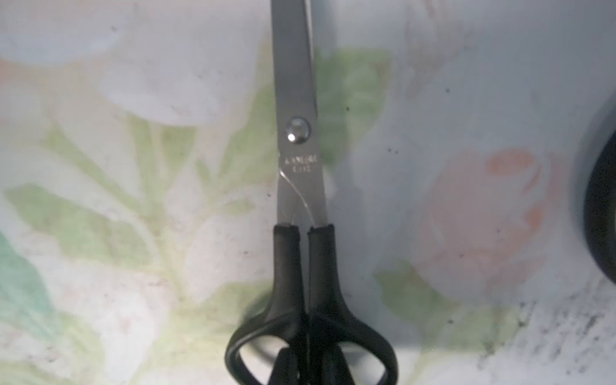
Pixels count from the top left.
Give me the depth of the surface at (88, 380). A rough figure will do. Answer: 11 centimeters
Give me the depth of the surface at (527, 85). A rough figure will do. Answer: 8 centimeters
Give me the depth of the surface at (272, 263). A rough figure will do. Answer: 9 centimeters
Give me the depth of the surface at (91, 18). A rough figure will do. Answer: 7 centimeters
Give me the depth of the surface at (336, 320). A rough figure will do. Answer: 9 centimeters
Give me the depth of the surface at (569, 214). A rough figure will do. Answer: 9 centimeters
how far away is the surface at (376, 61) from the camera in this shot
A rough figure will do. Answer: 8 centimeters
